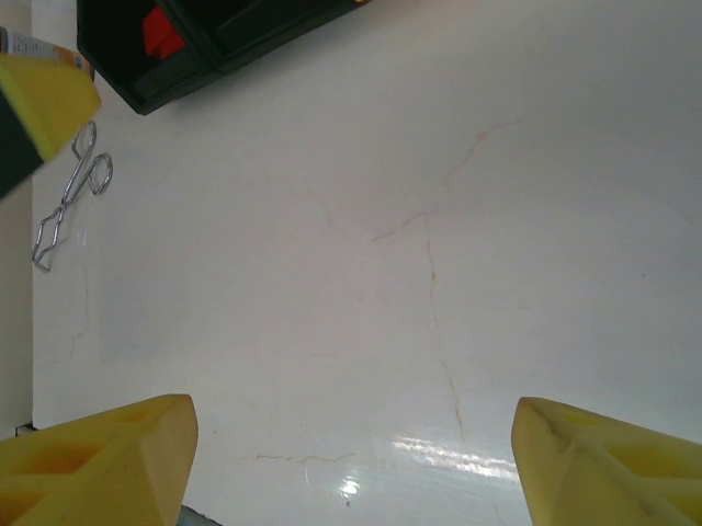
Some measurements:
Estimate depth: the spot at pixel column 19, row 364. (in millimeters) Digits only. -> 680
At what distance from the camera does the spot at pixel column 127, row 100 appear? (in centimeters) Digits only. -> 36.9
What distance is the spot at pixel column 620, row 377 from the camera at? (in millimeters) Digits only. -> 177
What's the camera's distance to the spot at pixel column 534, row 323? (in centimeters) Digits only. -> 19.9
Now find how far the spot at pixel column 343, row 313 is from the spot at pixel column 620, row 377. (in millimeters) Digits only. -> 149
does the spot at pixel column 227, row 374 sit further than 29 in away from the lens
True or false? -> false
